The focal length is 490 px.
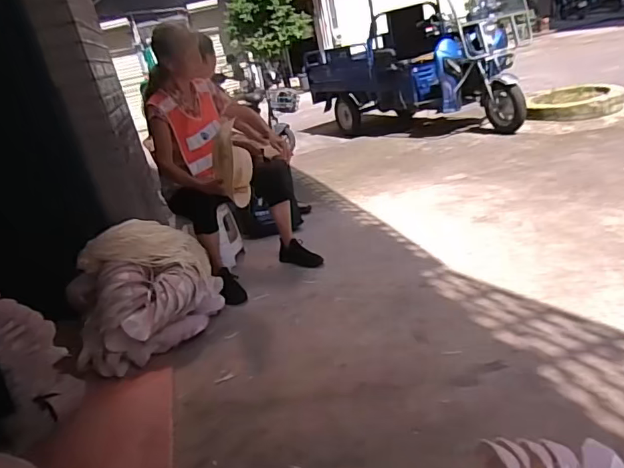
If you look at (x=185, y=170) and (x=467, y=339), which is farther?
(x=185, y=170)

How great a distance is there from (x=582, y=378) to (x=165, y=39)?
2.024 m

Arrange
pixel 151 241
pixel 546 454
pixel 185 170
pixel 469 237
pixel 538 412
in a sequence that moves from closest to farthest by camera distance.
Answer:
pixel 546 454 < pixel 538 412 < pixel 151 241 < pixel 185 170 < pixel 469 237

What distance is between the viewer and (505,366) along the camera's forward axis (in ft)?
4.552

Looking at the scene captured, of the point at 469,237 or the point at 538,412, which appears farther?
the point at 469,237

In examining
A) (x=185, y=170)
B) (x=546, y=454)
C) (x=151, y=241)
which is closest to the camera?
(x=546, y=454)

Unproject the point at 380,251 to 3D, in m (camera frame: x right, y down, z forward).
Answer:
(0.328, 0.091, 2.380)

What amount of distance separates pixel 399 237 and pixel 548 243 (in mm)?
685

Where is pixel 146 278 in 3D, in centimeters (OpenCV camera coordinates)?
(-59.0, 16.1, 172.8)

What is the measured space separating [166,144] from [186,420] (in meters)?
1.198

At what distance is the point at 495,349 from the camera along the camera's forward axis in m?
1.496

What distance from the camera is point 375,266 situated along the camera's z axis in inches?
87.37

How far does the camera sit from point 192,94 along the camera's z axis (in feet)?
7.423

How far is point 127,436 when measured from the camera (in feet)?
4.336

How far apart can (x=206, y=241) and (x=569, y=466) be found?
1.679m

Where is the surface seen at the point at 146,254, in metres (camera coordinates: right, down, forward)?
(-0.597, 0.077, 1.759)

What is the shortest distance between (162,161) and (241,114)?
65.3 centimetres

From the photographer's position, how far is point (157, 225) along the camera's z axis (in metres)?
1.919

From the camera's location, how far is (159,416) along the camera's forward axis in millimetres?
1409

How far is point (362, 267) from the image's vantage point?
2237 mm

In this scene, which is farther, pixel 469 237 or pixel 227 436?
pixel 469 237

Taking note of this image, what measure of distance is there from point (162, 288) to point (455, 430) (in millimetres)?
1033

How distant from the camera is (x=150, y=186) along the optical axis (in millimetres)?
2633
